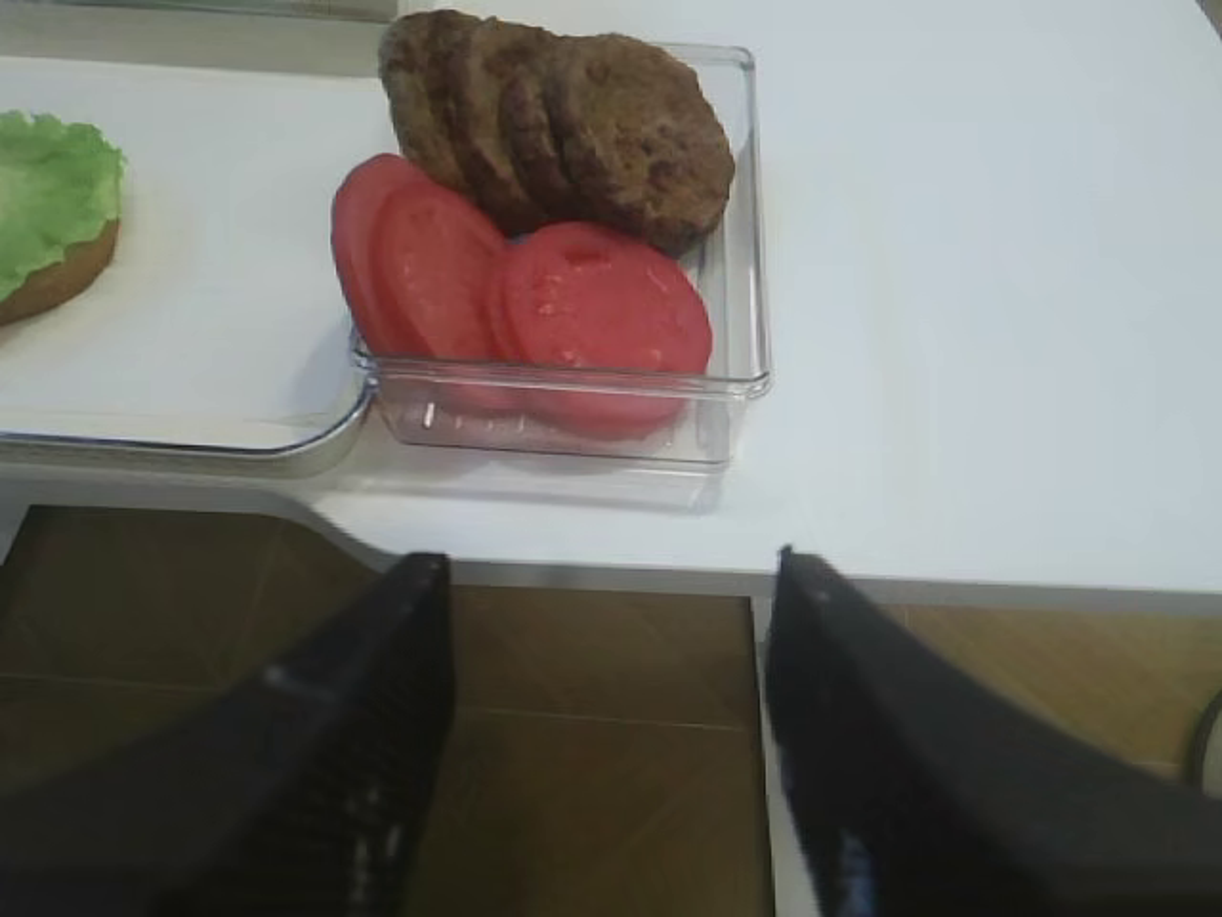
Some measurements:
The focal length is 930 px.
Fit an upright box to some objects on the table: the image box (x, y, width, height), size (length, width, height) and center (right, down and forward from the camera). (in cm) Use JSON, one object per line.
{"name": "clear plastic container", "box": [353, 46, 418, 426], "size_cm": [21.9, 11.3, 4.9], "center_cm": [2.4, -6.8, 34.9]}

